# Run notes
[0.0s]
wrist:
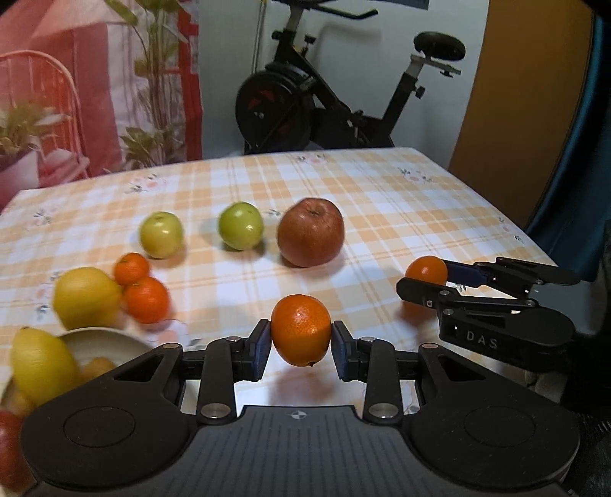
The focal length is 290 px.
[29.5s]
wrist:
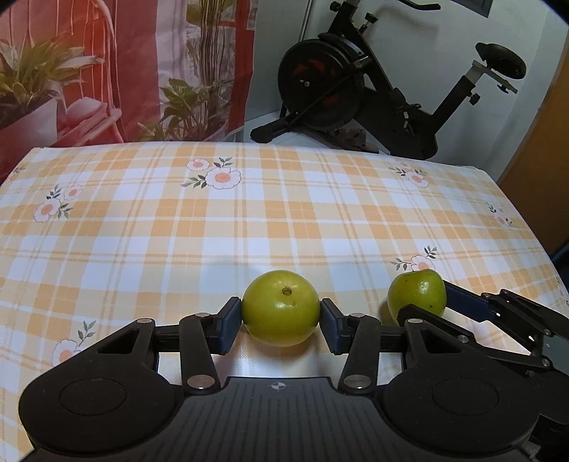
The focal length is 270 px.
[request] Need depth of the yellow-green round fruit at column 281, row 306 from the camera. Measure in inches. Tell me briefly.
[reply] Approximately 5.5 inches.
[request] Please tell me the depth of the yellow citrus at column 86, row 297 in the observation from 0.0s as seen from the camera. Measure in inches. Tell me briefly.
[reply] Roughly 6.8 inches from the viewpoint.
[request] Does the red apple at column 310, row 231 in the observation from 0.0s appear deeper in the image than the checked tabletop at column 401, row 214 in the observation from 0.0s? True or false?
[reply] false
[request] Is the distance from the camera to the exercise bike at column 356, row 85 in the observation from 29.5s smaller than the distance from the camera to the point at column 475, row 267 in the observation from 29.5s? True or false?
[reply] false
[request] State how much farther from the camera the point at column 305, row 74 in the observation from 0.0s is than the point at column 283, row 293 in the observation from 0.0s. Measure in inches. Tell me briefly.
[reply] The point at column 305, row 74 in the observation from 0.0s sits 32.6 inches further back.
